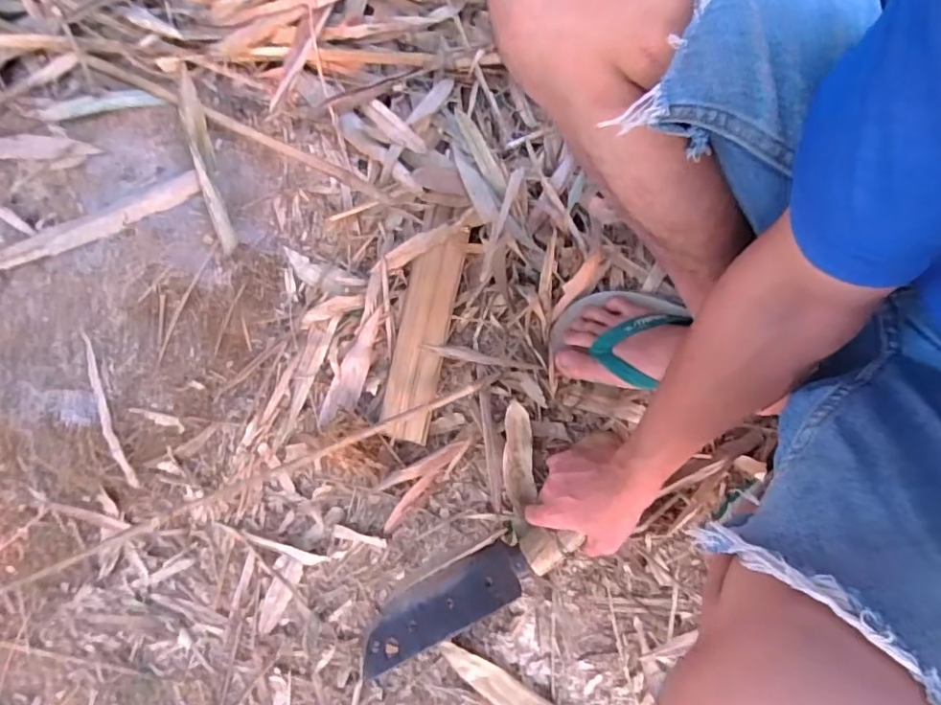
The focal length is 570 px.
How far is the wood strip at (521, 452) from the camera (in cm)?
62.1
